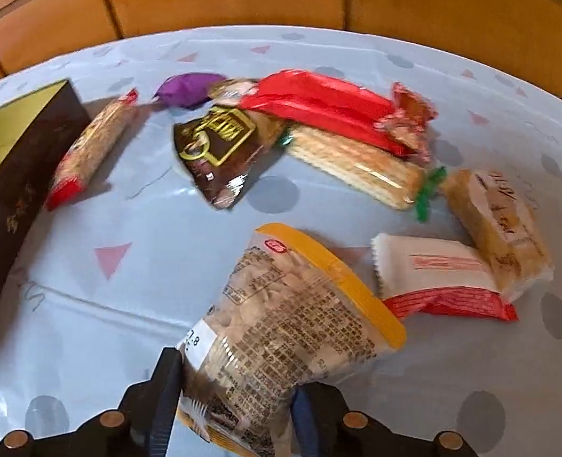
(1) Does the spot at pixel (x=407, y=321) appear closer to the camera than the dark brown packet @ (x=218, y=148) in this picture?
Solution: yes
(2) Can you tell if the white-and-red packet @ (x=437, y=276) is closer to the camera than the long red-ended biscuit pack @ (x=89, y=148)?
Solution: yes
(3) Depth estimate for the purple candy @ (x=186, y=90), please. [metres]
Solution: Looks like 0.246 m.
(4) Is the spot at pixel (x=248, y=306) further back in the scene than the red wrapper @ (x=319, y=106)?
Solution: no
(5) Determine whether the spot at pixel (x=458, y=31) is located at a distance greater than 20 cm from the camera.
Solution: yes
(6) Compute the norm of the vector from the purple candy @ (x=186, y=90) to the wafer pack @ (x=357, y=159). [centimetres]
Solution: About 15.0 cm.
